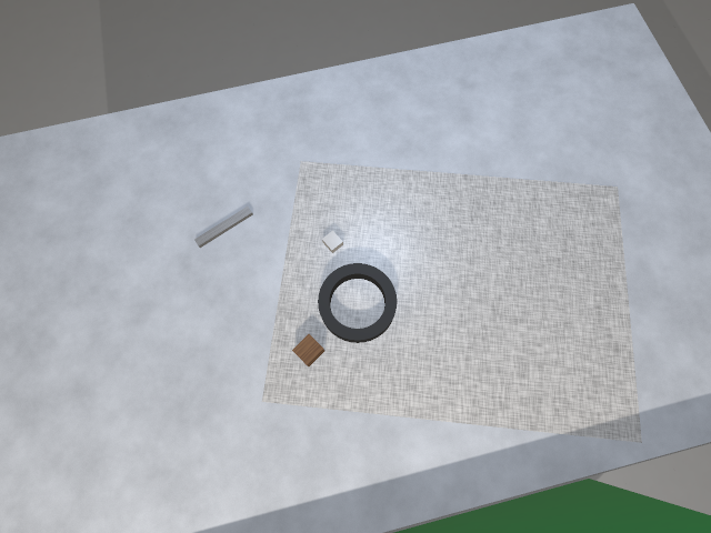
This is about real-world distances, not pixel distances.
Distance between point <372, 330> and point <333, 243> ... 13.8 centimetres
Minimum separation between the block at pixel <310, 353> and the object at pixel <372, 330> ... 2.3 centimetres
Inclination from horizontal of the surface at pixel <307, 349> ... 0 degrees
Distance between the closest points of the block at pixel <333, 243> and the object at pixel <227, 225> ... 11.5 centimetres
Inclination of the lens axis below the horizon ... 72 degrees
